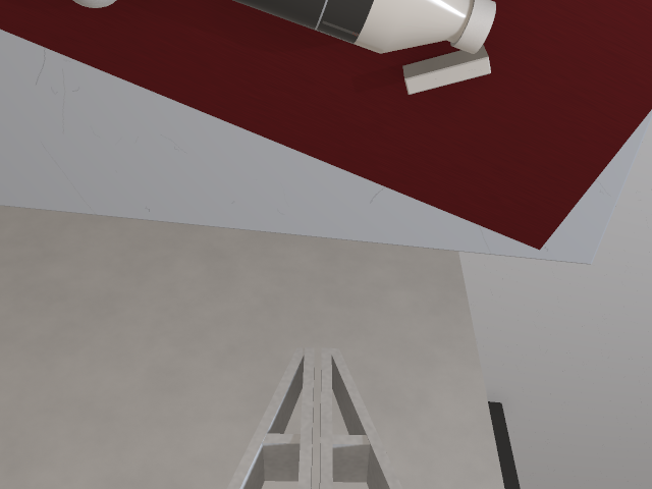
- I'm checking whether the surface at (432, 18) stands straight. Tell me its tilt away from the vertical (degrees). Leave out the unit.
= 60
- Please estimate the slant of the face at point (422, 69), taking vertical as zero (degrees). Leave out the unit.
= 1
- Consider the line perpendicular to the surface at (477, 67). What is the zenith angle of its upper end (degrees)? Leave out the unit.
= 0
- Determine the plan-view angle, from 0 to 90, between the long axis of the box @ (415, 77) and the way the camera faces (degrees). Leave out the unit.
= 69
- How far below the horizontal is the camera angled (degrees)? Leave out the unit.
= 54
